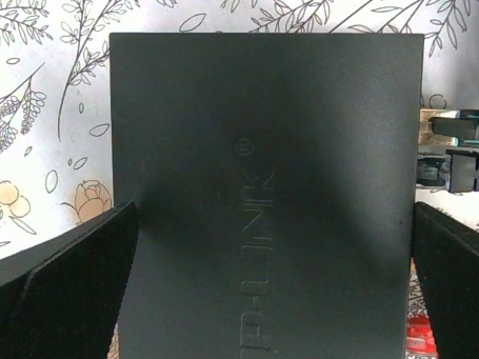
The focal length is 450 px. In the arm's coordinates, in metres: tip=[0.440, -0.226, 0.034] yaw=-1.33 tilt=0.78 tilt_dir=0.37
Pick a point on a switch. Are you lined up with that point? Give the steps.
Switch: pixel (264, 157)
Going straight down, the gripper lands at: (274, 207)
Offset right in the image ~ -0.003 m
Offset up in the image ~ 0.017 m
Image right, in the arm's axes = (cos(yaw), sin(yaw)) = (cos(-1.33), sin(-1.33)) = (0.238, -0.971)
Image up, in the arm's axes = (-sin(yaw), cos(yaw)) = (0.971, 0.238)
Move = offset right * image right + offset up * image up = -0.003 * (0.238, -0.971) + 0.017 * (0.971, 0.238) = (0.016, 0.007) m
Goal = tip + move = (0.440, -0.226) + (0.016, 0.007) = (0.456, -0.219) m
Distance to move = sqrt(0.016**2 + 0.007**2) = 0.017 m
Lined up (within 0.02 m)? 0.017 < 0.02, so yes
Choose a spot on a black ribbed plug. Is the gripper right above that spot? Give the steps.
Black ribbed plug: pixel (476, 171)
Going straight down, the gripper lands at: (274, 207)
Offset right in the image ~ 0.064 m
Offset up in the image ~ 0.013 m
Image right, in the arm's axes = (cos(yaw), sin(yaw)) = (cos(-1.33), sin(-1.33)) = (0.238, -0.971)
Image up, in the arm's axes = (-sin(yaw), cos(yaw)) = (0.971, 0.238)
Move = offset right * image right + offset up * image up = 0.064 * (0.238, -0.971) + 0.013 * (0.971, 0.238) = (0.028, -0.059) m
Goal = tip + move = (0.440, -0.226) + (0.028, -0.059) = (0.468, -0.285) m
Distance to move = sqrt(0.028**2 + (-0.059)**2) = 0.065 m
Lined up (within 0.02 m)? 0.065 >= 0.02, so no
